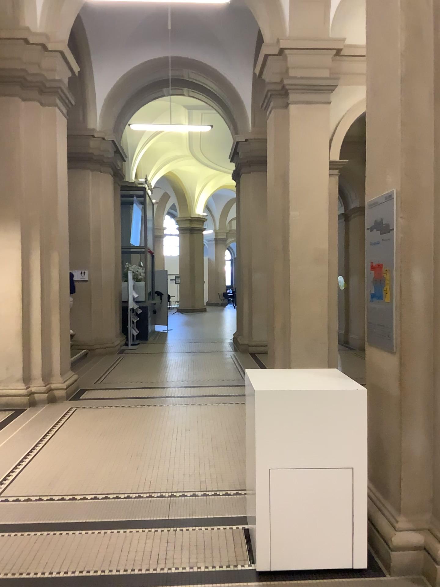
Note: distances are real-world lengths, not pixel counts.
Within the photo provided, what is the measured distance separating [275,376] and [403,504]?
101 centimetres

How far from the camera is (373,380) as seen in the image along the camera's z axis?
3.06 metres

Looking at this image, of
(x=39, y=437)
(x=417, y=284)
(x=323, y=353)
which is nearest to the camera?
(x=417, y=284)

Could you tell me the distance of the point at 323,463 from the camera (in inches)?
102

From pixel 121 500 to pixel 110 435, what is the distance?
1306 millimetres

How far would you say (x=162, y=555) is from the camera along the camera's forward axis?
2791mm

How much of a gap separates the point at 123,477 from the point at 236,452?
1.03 meters

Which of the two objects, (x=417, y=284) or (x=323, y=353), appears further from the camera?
(x=323, y=353)

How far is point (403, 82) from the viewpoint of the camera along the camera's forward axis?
2701mm

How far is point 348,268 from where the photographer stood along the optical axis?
3326 millimetres

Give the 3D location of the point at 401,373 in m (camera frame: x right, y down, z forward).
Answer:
(1.00, 0.48, 2.69)

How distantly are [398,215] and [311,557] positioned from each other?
1.90 meters

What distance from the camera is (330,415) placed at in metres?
2.59

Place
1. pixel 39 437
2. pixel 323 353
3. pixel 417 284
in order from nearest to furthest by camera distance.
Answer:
pixel 417 284
pixel 323 353
pixel 39 437

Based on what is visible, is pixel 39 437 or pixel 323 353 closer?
pixel 323 353

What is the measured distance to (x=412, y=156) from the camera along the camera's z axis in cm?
261

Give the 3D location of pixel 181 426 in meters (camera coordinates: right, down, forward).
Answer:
(-0.39, 1.42, 4.97)

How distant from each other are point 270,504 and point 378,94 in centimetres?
244

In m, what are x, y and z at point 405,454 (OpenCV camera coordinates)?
(1.02, 0.91, 2.67)

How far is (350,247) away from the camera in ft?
10.8

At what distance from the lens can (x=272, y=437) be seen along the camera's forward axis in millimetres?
2578

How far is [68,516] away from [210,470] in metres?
1.19
